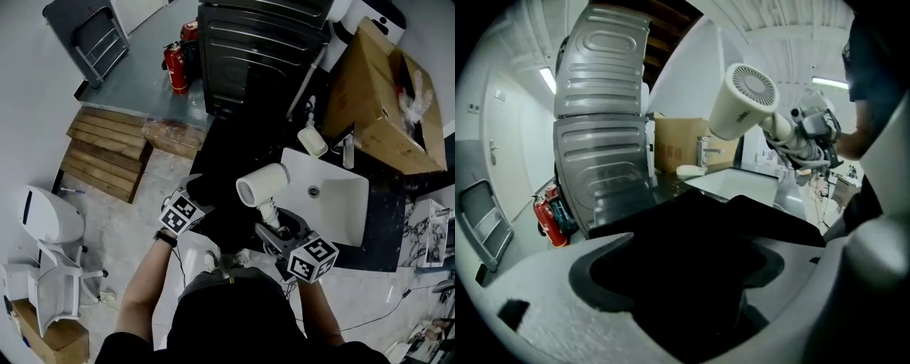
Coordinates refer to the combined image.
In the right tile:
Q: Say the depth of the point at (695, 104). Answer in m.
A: ~1.173 m
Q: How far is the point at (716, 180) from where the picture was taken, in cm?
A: ~52.3 cm
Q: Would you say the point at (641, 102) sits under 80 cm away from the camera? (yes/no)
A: Yes
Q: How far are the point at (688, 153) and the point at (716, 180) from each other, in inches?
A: ~10.1 in
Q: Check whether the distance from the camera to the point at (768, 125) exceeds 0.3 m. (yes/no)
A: No
